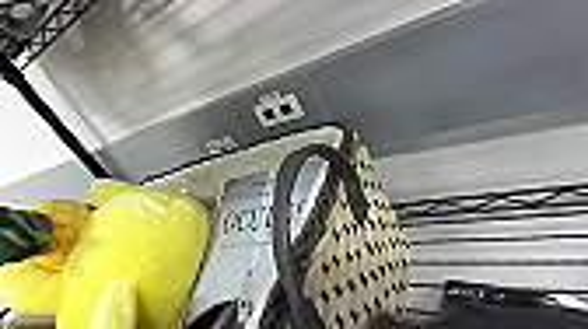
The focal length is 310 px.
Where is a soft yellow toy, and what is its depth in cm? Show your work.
Position in the image: (138, 253)
Opposite edges: (70, 252), (195, 273)
Span in pixels = √((195 − 70)² + (273 − 252)²) = 127 px
Real span ≈ 12.8 cm
Distance = focal length × real span ÷ span in pixels = 310 × 12.8 ÷ 127 = 31.2 cm
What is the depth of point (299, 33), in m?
0.391
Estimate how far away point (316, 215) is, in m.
0.223
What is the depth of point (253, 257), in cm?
31.3
